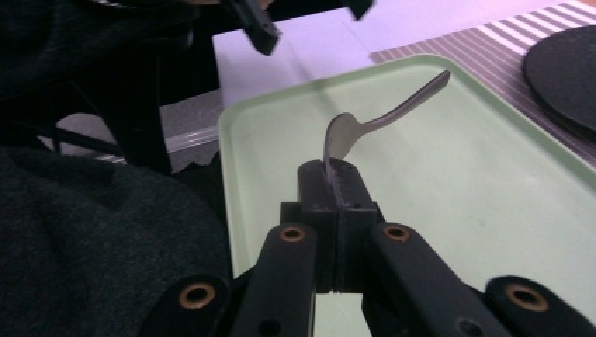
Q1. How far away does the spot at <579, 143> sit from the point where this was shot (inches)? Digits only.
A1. 9.9

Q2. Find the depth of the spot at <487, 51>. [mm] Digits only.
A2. 358

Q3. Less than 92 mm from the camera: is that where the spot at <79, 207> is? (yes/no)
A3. No

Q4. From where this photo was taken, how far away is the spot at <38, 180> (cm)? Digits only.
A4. 22.3

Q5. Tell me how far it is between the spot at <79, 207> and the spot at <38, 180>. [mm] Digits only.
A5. 44

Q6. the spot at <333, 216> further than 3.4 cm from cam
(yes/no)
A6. Yes

